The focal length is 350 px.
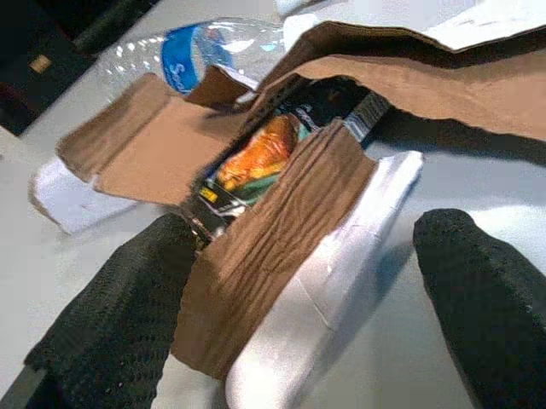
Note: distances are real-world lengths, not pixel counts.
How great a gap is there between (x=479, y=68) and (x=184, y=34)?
168 mm

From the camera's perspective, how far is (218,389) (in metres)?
0.108

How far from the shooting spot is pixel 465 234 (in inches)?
3.07

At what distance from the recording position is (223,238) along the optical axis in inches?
4.63

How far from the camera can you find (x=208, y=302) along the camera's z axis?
111 millimetres

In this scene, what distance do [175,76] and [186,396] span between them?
17.8cm

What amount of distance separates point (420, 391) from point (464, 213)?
45mm

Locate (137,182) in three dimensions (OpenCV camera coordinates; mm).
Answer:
(-65, -11, 164)

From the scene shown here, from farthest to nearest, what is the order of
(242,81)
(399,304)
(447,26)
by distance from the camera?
1. (242,81)
2. (447,26)
3. (399,304)

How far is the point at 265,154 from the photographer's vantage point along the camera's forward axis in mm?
128

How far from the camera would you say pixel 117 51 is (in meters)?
0.249

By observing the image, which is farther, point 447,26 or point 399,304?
point 447,26

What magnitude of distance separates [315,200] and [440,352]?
5.9cm

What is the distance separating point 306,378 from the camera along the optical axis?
9.8cm

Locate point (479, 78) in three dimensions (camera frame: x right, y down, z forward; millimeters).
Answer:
(69, -43, 116)

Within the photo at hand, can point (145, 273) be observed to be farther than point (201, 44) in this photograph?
No

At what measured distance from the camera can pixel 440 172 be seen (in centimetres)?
11.6

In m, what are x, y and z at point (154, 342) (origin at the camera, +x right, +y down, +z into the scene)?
(-0.026, 0.030, 0.074)

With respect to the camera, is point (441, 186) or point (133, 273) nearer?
point (133, 273)

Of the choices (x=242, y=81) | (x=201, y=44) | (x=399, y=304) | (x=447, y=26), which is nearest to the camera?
(x=399, y=304)

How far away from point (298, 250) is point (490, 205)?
0.200ft

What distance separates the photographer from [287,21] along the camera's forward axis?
0.194 m

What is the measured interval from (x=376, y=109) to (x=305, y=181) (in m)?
0.044
